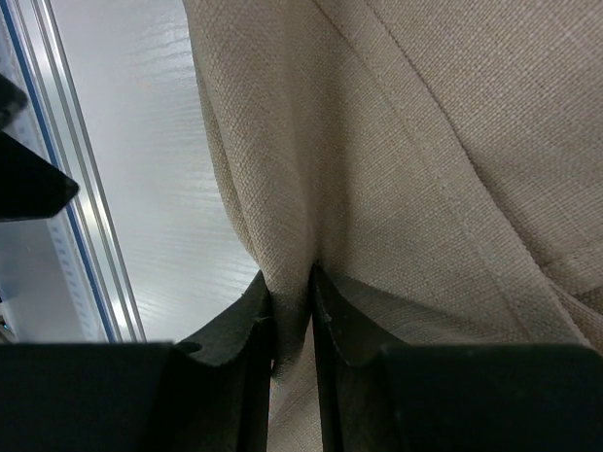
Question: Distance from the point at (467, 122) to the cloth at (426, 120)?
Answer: About 1.1cm.

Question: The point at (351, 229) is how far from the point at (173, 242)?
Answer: Close to 12.6cm.

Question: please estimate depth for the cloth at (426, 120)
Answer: Looks like 10.5cm.

